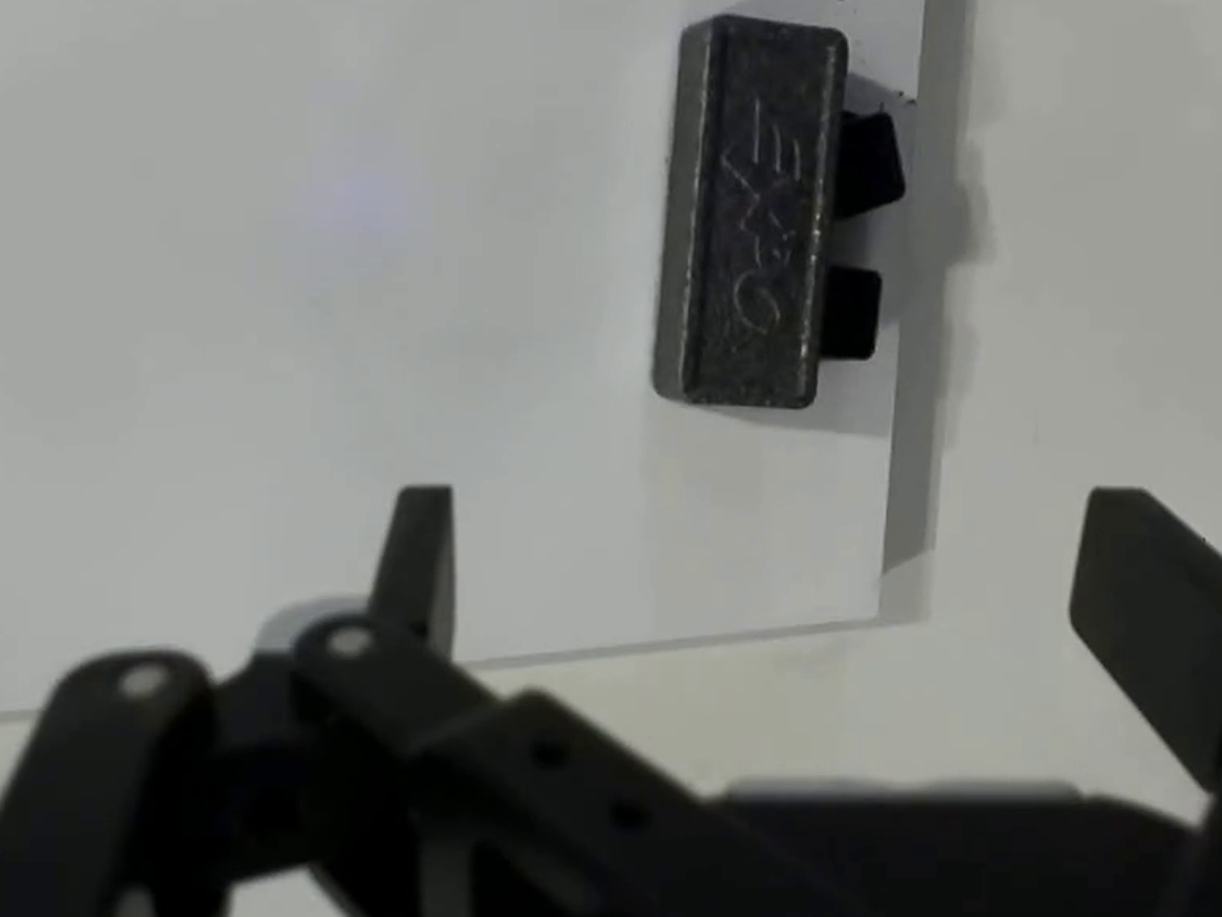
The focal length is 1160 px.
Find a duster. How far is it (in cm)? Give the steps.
Position in the image: (764, 213)
Endpoints: (764, 408), (799, 24)
Apparent span = sqrt((799 - 764)^2 + (408 - 24)^2) = 386 px
Real span: about 12.6 cm
Depth = focal length * real span / apparent span = 1160 * 12.6 / 386 = 37.9 cm
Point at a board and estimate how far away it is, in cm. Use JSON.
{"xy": [156, 222], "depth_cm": 33.3}
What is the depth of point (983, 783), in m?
0.528
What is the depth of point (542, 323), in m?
0.386
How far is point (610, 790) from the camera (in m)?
0.087
